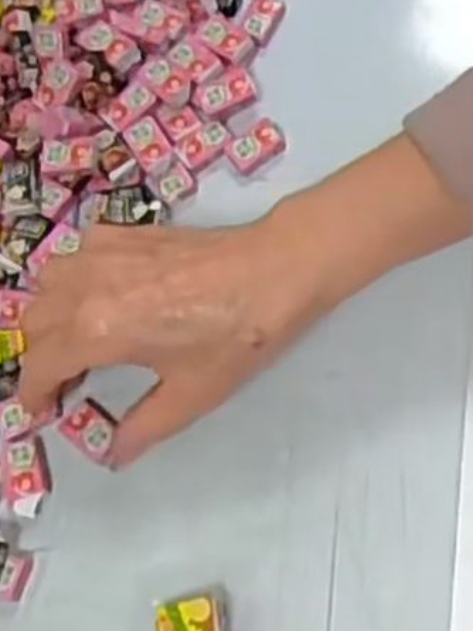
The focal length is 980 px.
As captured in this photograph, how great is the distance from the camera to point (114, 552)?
0.430 metres

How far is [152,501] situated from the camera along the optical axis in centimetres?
43.2

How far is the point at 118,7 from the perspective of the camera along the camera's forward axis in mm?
495

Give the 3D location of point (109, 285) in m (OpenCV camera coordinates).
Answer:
(-0.048, -0.012, 0.388)

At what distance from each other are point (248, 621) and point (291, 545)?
0.107ft

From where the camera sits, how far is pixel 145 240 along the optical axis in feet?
1.323

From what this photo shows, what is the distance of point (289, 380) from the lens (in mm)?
429

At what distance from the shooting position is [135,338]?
381mm

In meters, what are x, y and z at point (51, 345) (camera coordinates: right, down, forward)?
(-0.072, 0.011, 0.401)

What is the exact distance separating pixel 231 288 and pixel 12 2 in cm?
22.1

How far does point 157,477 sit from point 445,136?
18.8cm

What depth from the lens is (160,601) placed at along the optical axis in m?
0.417

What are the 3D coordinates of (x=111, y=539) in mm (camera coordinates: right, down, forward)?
(-51, 91, 432)

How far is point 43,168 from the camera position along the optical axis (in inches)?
18.40

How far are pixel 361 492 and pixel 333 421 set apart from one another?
31 millimetres

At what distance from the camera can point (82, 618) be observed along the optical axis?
1.397 ft

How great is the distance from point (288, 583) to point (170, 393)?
89mm

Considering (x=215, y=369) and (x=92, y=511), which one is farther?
(x=92, y=511)
